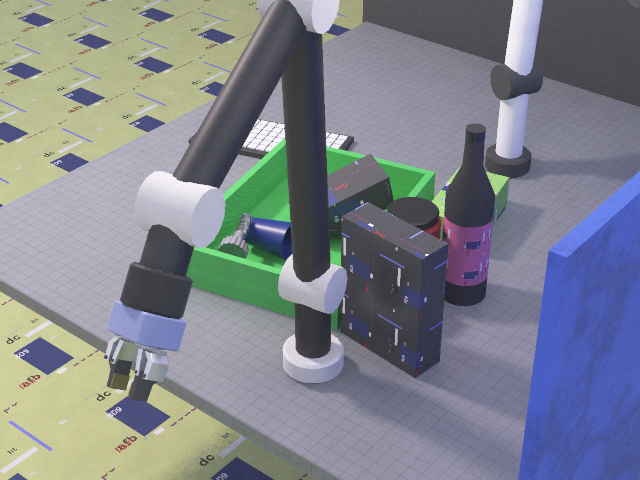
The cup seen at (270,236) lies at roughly 6 ft from the camera.
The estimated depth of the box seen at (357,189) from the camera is 6 ft.
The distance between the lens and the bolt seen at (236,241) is 6 ft.
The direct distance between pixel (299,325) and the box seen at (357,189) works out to 1 ft.
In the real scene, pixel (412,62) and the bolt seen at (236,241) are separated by 3 ft, point to point.
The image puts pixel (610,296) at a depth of 4 ft.
